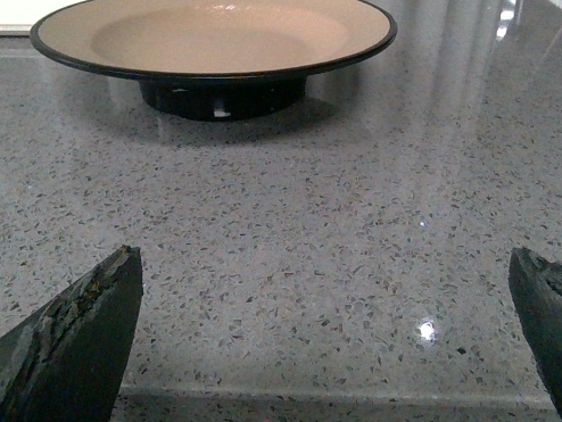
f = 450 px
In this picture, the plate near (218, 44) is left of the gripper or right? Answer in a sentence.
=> To line up with the plate near (218, 44), the gripper must shift left.
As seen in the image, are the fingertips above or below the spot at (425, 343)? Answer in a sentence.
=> In the image, the fingertips are above the spot at (425, 343).
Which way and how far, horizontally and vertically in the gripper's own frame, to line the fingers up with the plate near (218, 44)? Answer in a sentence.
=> Move the gripper 5.4 cm to the left and 2.7 cm down.
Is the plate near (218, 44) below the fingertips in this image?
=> No.
